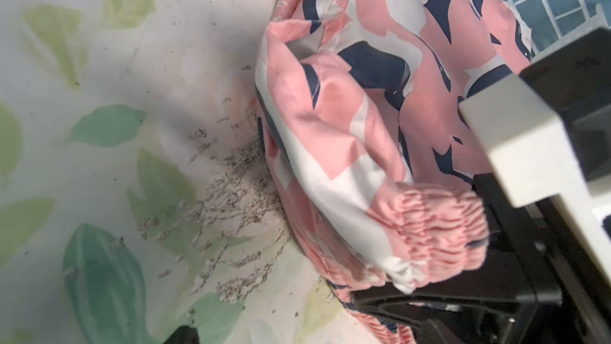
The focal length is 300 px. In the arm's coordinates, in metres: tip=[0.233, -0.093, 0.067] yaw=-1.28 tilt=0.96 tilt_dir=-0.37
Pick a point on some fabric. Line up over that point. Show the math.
Fabric: at (393, 35)
Spot straight below the gripper: (224, 291)
Error right in the picture ≈ 0.106 m
Error up in the picture ≈ 0.153 m
Picture right, in the arm's axes = (cos(yaw), sin(yaw)) = (cos(-1.28), sin(-1.28)) = (0.287, -0.958)
Picture up, in the arm's axes = (-sin(yaw), cos(yaw)) = (0.958, 0.287)
Move = error right × picture right + error up × picture up = 0.106 × (0.287, -0.958) + 0.153 × (0.958, 0.287) = (0.177, -0.058) m
New position = tip + move = (0.233, -0.093) + (0.177, -0.058) = (0.410, -0.151) m
Length of the move = √(0.177² + (-0.058)²) = 0.186 m
Already lined up (within 0.02 m)? 0.186 ≥ 0.02, so no
